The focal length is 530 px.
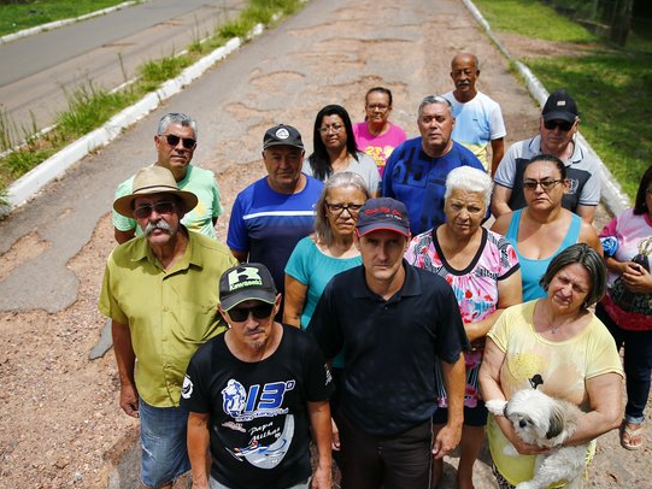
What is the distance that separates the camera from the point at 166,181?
2.57 meters

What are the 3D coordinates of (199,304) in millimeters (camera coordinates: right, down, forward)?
(-589, 279, 2493)

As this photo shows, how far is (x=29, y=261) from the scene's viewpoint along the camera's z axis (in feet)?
17.8

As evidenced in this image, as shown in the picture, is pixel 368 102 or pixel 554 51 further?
pixel 554 51

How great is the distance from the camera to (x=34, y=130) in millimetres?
8091

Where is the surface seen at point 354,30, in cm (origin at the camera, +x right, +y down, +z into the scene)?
(77, -565, 1418)

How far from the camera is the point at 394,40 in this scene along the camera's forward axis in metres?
13.2

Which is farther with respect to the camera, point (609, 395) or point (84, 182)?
point (84, 182)

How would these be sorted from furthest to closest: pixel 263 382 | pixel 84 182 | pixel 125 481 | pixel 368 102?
1. pixel 84 182
2. pixel 368 102
3. pixel 125 481
4. pixel 263 382

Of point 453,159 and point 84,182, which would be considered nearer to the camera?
point 453,159

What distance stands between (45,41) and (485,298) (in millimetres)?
16080

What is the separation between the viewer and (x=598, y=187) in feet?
11.4

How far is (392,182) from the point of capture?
3.59m

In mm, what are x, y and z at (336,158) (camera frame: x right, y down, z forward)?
(81, -620, 3853)

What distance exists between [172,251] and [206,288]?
243mm

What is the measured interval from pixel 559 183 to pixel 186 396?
216 cm

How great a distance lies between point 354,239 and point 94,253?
3753 mm

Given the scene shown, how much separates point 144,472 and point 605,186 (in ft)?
19.6

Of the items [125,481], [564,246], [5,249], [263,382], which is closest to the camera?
[263,382]

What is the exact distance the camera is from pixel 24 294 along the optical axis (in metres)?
4.93

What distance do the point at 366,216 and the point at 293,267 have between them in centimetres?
64

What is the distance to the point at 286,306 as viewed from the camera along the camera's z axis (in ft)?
8.97

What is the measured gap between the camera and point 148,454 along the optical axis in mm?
2664
